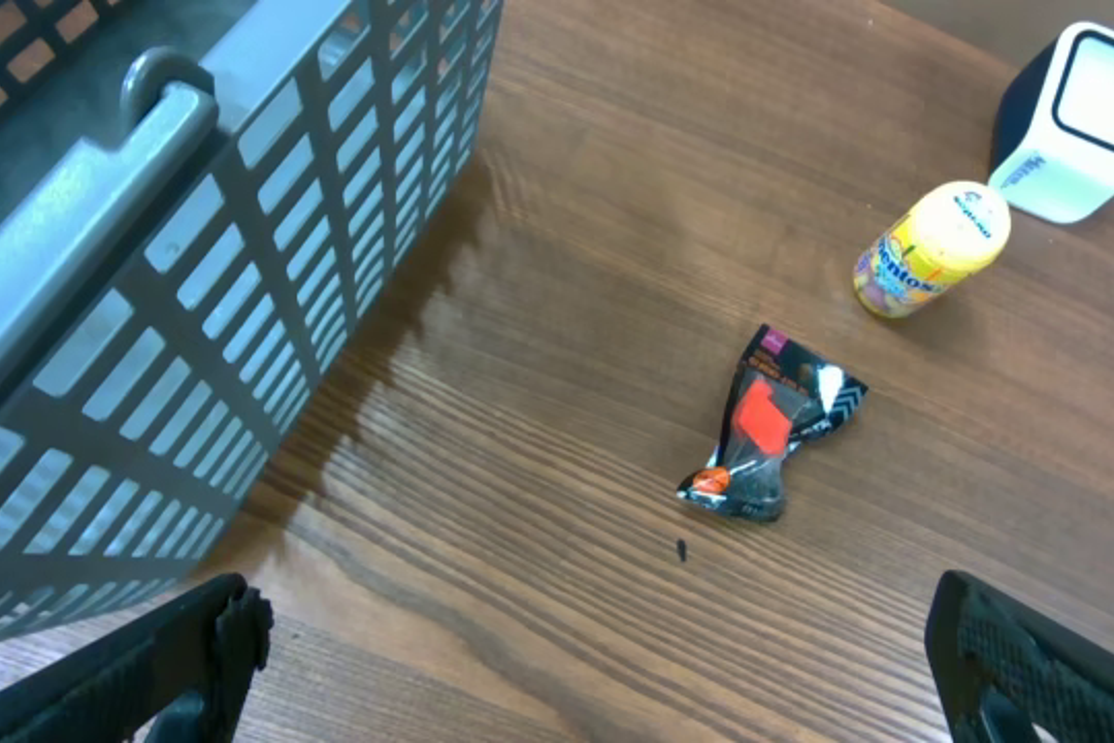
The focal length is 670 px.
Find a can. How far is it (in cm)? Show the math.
Location: (945, 240)
Endpoints: (908, 214), (954, 283)
Apparent size = sqrt((954 - 908)**2 + (283 - 214)**2) = 83 px
True size ~ 5.2 cm
Depth = focal length * true size / apparent size = 670 * 5.2 / 83 = 42.0 cm
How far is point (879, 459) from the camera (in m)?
0.446
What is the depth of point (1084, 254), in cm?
54.8
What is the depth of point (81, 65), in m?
0.396
